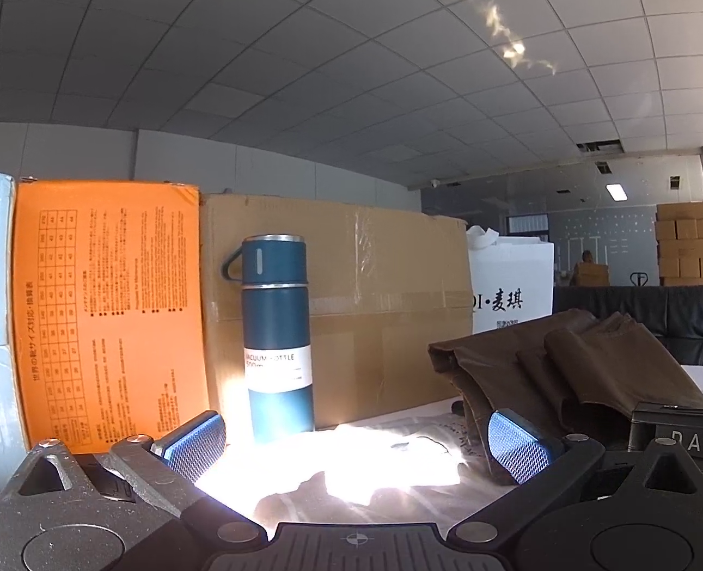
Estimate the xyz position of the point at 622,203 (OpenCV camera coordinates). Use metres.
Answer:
(3.908, -1.267, 4.889)

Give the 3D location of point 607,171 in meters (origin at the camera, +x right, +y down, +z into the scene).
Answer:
(3.379, -1.574, 4.485)

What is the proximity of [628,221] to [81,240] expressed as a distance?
616.6 centimetres

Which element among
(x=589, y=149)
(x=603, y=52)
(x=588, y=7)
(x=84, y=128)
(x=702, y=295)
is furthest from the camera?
(x=589, y=149)

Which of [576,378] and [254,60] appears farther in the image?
[254,60]

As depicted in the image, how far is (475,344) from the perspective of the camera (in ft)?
1.285

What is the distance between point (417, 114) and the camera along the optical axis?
3606 millimetres

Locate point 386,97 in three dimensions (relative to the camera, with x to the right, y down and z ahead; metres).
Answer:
(0.296, -1.646, 3.285)

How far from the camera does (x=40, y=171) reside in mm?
2742

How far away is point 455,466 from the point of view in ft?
0.981

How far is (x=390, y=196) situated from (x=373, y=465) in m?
5.643

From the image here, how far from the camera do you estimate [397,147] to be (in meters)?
4.487

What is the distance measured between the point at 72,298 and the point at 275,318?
193 millimetres

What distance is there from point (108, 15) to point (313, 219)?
7.981 feet

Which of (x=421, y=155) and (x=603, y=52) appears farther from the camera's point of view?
(x=421, y=155)

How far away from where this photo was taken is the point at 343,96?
3.247 meters

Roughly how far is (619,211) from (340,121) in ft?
13.626

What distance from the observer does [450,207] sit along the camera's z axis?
234.43 inches

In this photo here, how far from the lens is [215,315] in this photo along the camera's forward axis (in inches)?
15.52

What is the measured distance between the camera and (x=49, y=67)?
78.61 inches

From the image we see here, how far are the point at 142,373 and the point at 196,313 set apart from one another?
3.14 inches

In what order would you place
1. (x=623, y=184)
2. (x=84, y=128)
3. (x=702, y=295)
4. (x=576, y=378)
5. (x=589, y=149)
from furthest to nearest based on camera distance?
(x=623, y=184) → (x=589, y=149) → (x=84, y=128) → (x=702, y=295) → (x=576, y=378)

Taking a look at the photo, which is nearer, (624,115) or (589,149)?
(624,115)
